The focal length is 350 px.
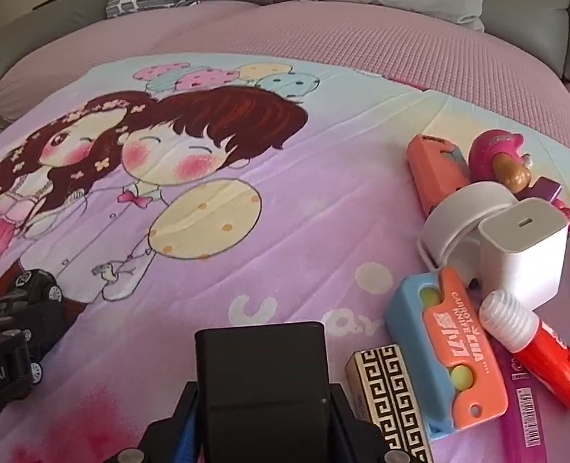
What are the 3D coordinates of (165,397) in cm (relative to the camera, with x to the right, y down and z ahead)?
(-4.9, 6.6, 12.5)

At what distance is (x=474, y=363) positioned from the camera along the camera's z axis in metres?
0.11

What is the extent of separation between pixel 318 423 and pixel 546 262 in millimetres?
116

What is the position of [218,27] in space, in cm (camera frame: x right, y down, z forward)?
(-10.8, -37.3, 54.5)

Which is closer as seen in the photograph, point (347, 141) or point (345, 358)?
point (345, 358)

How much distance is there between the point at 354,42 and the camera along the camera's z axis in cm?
43.2

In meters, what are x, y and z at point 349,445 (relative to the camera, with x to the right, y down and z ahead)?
(0.017, 0.053, 0.076)

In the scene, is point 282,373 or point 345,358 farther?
point 345,358

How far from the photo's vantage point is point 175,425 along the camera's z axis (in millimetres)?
81

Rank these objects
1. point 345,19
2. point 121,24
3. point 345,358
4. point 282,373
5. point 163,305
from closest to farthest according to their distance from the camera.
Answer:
point 282,373, point 345,358, point 163,305, point 345,19, point 121,24

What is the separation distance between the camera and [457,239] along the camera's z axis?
0.14 metres

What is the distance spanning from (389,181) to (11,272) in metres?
0.25

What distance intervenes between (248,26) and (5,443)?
619mm

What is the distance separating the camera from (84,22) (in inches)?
39.07

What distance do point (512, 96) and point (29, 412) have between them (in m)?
0.53

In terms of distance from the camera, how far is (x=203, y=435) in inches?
3.38

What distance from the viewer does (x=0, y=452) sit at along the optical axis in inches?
3.90

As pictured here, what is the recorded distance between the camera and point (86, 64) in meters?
0.62

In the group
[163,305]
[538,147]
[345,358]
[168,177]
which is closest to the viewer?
[345,358]

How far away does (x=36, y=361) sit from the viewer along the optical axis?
0.13 m

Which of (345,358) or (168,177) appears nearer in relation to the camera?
(345,358)

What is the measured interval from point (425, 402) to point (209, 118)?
245mm

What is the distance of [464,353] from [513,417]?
3.8cm
